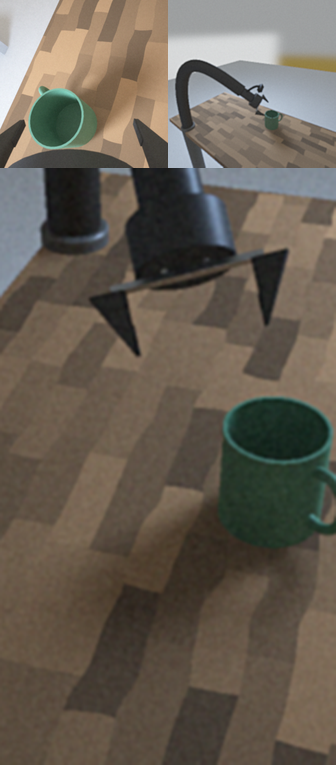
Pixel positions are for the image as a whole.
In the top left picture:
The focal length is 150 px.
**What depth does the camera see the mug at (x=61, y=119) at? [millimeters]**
About 326 mm

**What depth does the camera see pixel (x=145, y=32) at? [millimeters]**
About 345 mm

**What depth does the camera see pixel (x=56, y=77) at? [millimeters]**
About 372 mm

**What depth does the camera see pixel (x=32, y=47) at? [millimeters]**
About 1612 mm

